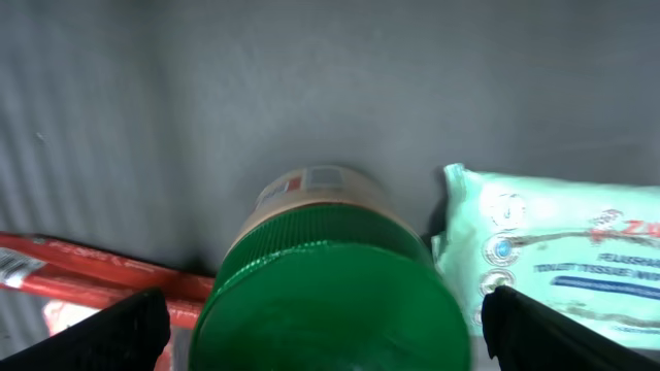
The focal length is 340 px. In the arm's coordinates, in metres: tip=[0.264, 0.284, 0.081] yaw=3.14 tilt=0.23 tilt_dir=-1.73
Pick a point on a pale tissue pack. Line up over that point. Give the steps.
Pale tissue pack: at (553, 237)
Going straight down, the gripper lands at: (327, 304)
Gap right in the image ≈ 0.092 m
Gap up in the image ≈ 0.005 m
Image right, in the arm's axes = (cos(yaw), sin(yaw)) = (cos(3.14), sin(3.14)) = (-1.000, 0.002)
Image up, in the arm's axes = (-sin(yaw), cos(yaw)) = (-0.002, -1.000)
Move = gap right × image right + gap up × image up = 0.092 × (-1.000, 0.002) + 0.005 × (-0.002, -1.000) = (-0.092, -0.005) m
New position = tip + move = (0.264, 0.284) + (-0.092, -0.005) = (0.172, 0.279) m
Length of the move = √((-0.092)² + (-0.005)²) = 0.092 m
Lined up before moving (within 0.02 m)? 0.092 ≥ 0.02, so no
